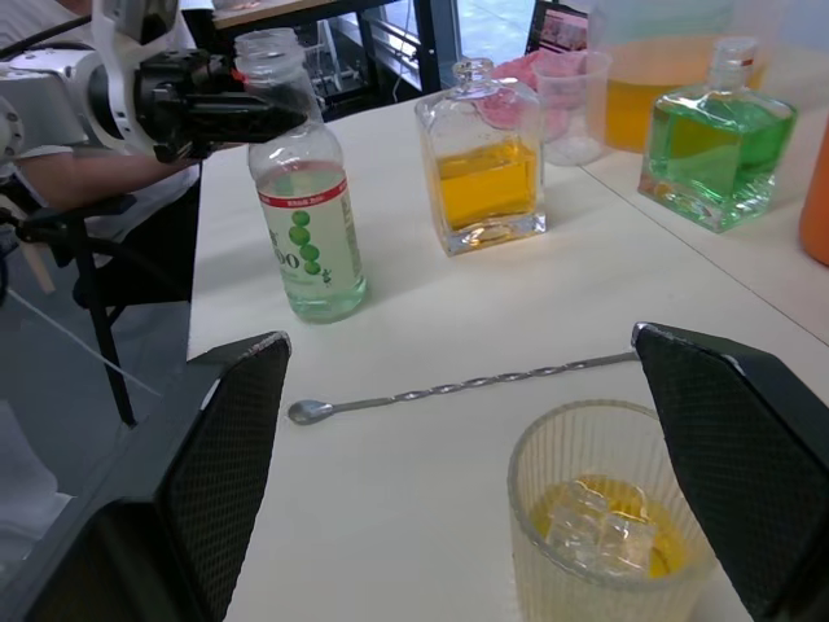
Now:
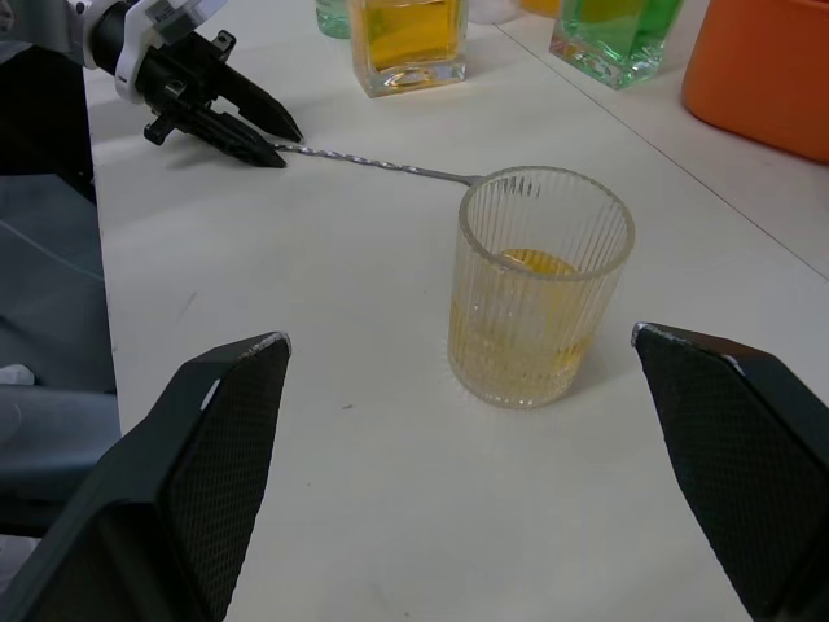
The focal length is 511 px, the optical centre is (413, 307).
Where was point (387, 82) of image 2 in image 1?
[466, 239]
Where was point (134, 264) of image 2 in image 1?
hidden
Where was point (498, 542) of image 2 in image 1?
out of view
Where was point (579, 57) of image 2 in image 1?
[672, 197]
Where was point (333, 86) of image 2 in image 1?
[412, 243]
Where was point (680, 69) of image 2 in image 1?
[795, 201]
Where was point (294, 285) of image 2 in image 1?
[353, 483]
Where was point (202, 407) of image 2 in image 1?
on the gripper
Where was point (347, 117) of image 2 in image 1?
[424, 278]
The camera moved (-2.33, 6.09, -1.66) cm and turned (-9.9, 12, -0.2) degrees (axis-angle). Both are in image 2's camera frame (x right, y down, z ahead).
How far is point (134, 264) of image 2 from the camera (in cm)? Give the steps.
In image 1: hidden, so can't triangulate
Depth ≈ 30.2 cm
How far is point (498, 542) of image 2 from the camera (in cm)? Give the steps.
In image 1: out of view, so can't triangulate
Depth ≈ 20.8 cm
